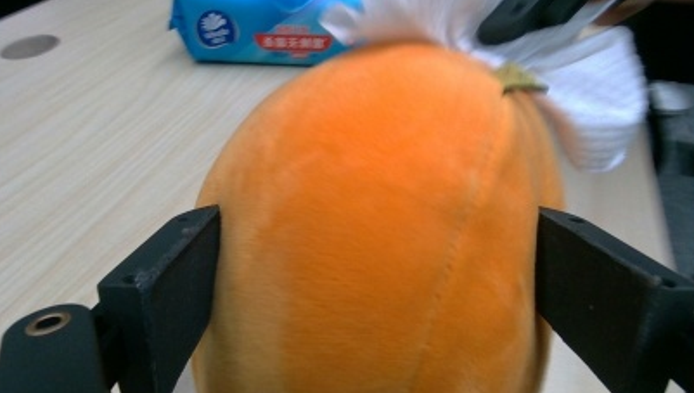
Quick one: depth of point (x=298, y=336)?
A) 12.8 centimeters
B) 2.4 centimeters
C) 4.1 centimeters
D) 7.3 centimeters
D
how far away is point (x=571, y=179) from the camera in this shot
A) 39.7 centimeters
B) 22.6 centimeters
B
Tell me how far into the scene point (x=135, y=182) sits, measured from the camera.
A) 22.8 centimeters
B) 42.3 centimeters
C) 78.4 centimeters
A
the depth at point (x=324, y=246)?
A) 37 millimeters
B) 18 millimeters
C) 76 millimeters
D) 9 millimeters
C
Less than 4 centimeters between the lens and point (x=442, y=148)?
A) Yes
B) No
B
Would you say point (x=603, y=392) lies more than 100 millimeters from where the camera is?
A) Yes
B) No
A
